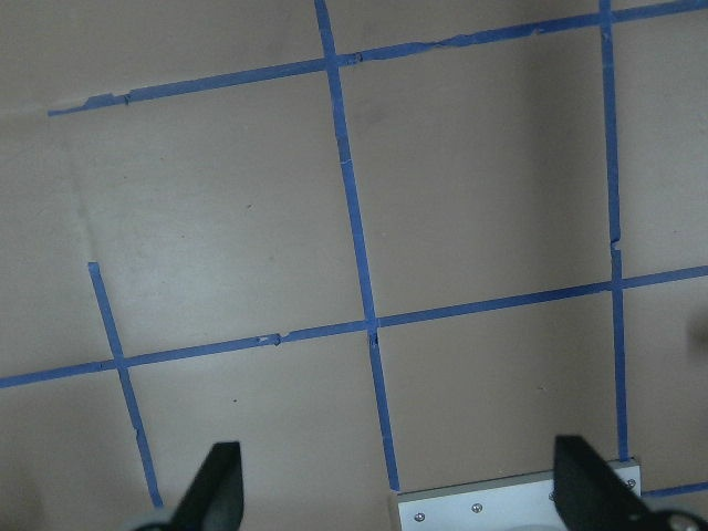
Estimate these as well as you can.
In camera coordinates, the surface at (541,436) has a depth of 53.1 centimeters.
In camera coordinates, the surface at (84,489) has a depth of 53.2 centimeters.
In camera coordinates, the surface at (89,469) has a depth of 52.7 centimeters.
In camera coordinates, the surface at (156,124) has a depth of 45.2 centimeters.
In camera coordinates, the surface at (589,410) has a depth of 52.5 centimeters.
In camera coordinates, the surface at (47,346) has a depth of 49.6 centimeters.
